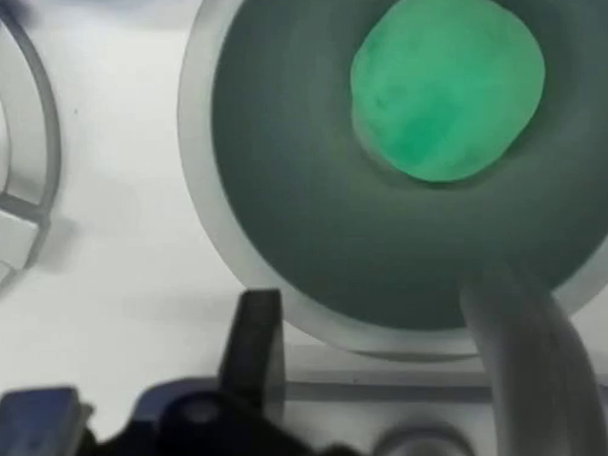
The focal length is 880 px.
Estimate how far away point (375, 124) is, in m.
0.313
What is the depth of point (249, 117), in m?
0.303
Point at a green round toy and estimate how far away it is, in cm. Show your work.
Pixel: (449, 60)
Edges: (391, 164), (497, 5)
Span in pixels = √((497 - 391)² + (164 - 5)²) = 191 px
Actual span ≈ 6.6 cm
Distance = focal length · actual span / span in pixels = 880 · 6.6 / 191 = 30.4 cm
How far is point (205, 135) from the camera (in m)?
0.297
